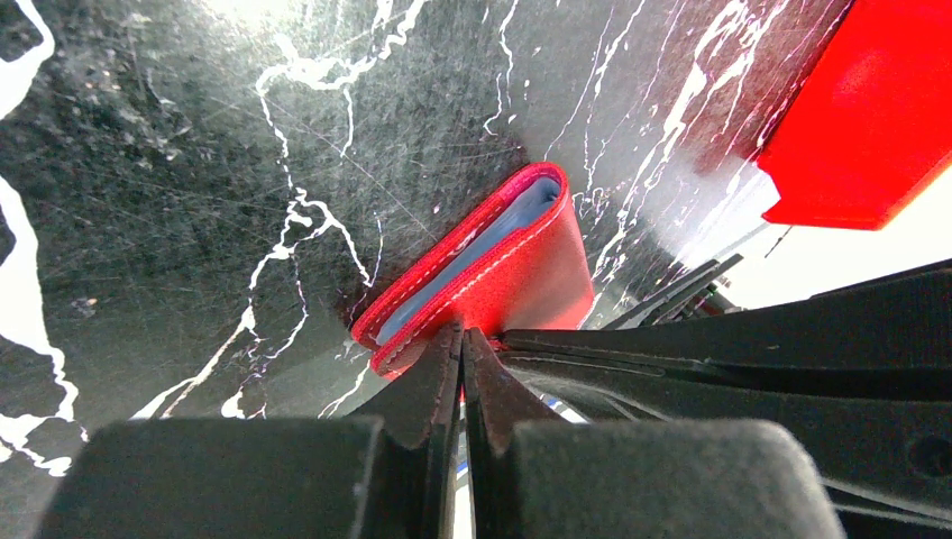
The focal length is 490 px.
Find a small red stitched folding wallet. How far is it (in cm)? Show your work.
Pixel: (501, 280)
Opposite edges: (385, 290), (581, 239)
Span in pixels = √((581 − 385)² + (290 − 239)²) = 203 px
Physical span ≈ 6.3 cm
Distance from the camera = focal length × physical span / span in pixels = 490 × 6.3 / 203 = 15.2 cm
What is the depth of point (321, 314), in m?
0.124
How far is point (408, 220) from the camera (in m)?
0.121
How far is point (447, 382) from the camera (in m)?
0.098
